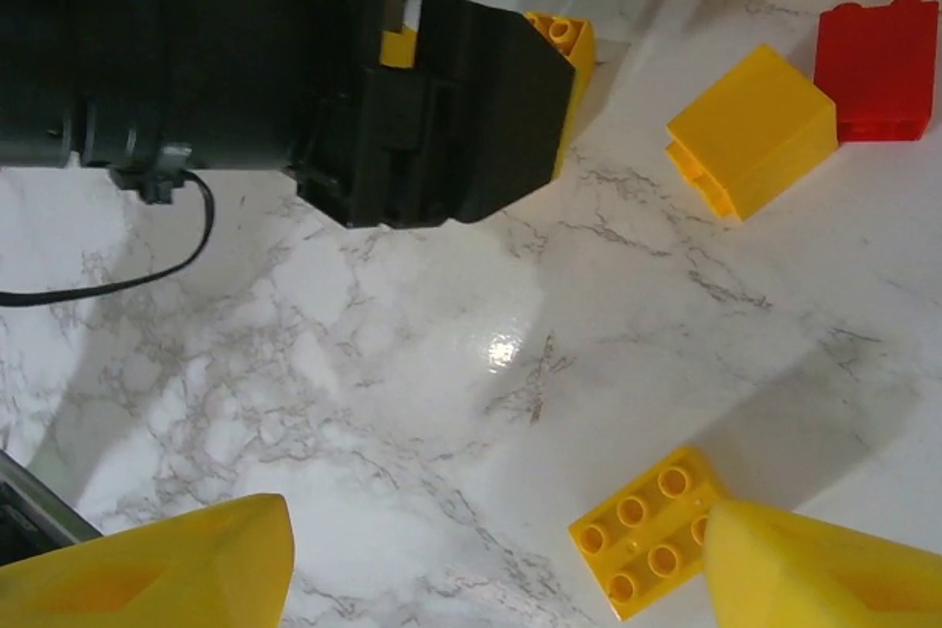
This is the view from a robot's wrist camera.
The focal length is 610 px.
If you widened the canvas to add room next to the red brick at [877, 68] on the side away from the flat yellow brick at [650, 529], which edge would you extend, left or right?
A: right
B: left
A
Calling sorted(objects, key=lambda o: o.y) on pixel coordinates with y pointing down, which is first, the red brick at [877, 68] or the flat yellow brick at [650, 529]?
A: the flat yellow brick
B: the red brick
B
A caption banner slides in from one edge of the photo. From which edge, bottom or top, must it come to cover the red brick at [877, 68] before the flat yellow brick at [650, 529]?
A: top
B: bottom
A
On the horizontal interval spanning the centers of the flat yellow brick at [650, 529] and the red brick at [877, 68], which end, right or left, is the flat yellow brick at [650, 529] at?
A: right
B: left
B
